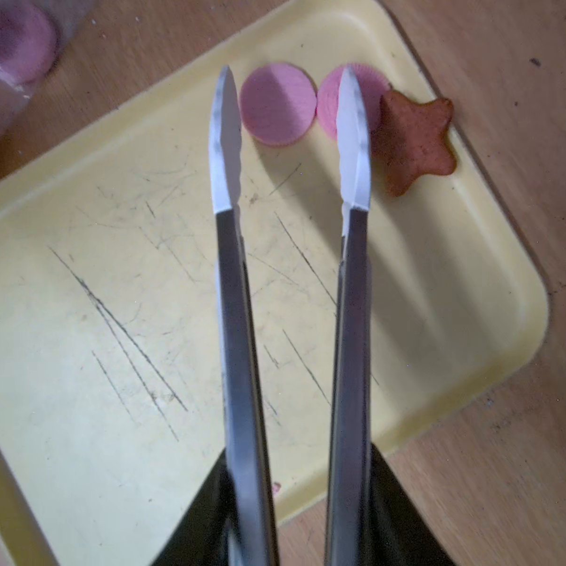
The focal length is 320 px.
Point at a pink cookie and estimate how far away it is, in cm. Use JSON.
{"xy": [278, 101], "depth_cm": 17.9}
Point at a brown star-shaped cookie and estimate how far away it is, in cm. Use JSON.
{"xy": [410, 144], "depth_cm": 16.6}
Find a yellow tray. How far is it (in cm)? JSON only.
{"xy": [51, 293], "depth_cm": 17.8}
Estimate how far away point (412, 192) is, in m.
0.179
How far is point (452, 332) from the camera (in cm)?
17.6
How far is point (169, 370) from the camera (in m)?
0.176
